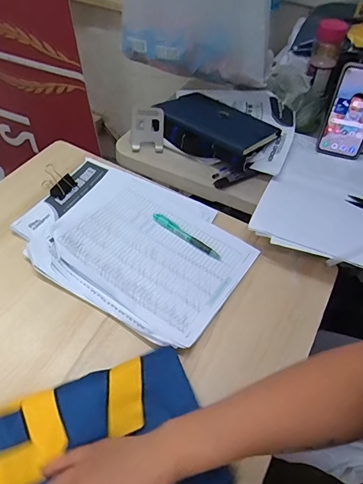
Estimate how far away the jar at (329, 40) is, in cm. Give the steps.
Edges: (336, 19), (319, 68)
Real span: about 11.0 cm
Apparent span = sqrt((336 - 319)^2 + (68 - 19)^2) = 52 px
Focal length: about 380 px
Distance from the camera = focal length * real span / apparent span = 380 * 11.0 / 52 = 80.4 cm
